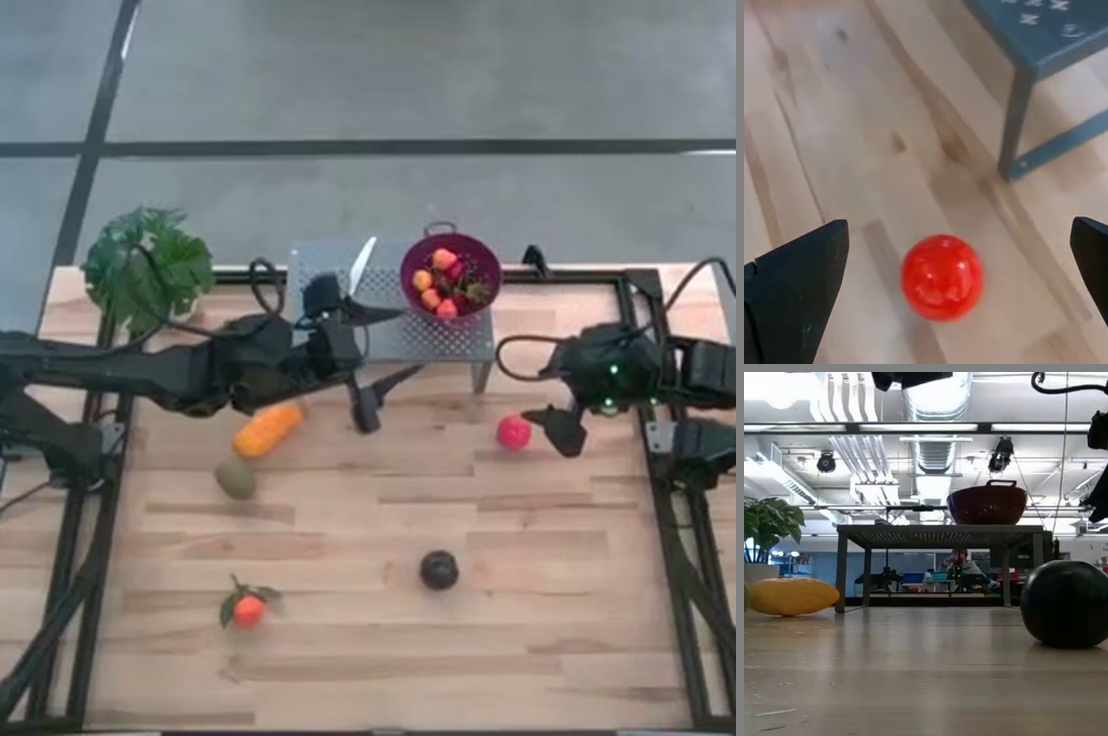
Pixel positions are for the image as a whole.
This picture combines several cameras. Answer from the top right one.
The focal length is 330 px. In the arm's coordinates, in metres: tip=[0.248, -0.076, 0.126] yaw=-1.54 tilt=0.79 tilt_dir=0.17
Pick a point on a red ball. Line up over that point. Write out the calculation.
Red ball: pixel (941, 276)
Spot straight below the gripper: (977, 277)
Gap right in the image ≈ -0.021 m
Gap up in the image ≈ 0.000 m
Image right, in the arm's axes = (cos(yaw), sin(yaw)) = (cos(-1.54), sin(-1.54)) = (0.031, -1.000)
Image up, in the arm's axes = (-sin(yaw), cos(yaw)) = (1.000, 0.031)
Move = gap right × image right + gap up × image up = -0.021 × (0.031, -1.000) + 0.000 × (1.000, 0.031) = (-0.001, 0.021) m
New position = tip + move = (0.248, -0.076) + (-0.001, 0.021) = (0.247, -0.055) m
Distance to move = √((-0.001)² + 0.021²) = 0.021 m
Lined up before the move (within 0.02 m)? 0.021 ≥ 0.02, so no
